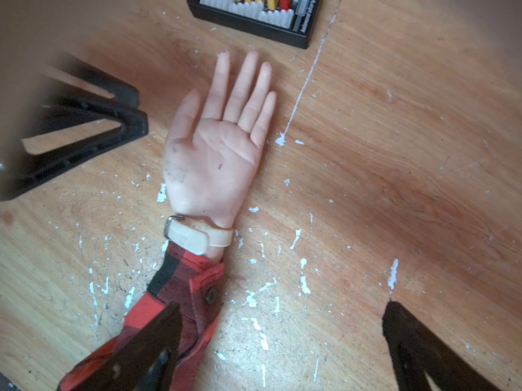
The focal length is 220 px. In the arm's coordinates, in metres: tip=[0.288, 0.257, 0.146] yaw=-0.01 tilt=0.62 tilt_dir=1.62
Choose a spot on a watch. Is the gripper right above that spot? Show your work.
Watch: pixel (199, 235)
Spot straight below the gripper: (290, 265)
Gap right in the picture ≈ -0.074 m
Gap up in the picture ≈ 0.028 m
Picture right, in the arm's axes = (cos(yaw), sin(yaw)) = (cos(-0.01), sin(-0.01)) = (1.000, -0.010)
Picture up, in the arm's axes = (-sin(yaw), cos(yaw)) = (0.010, 1.000)
Move = gap right × picture right + gap up × picture up = -0.074 × (1.000, -0.010) + 0.028 × (0.010, 1.000) = (-0.074, 0.029) m
Goal = tip + move = (0.288, 0.257) + (-0.074, 0.029) = (0.214, 0.286) m
Length of the move = √((-0.074)² + 0.029²) = 0.079 m
Lined up (within 0.02 m)? 0.079 ≥ 0.02, so no
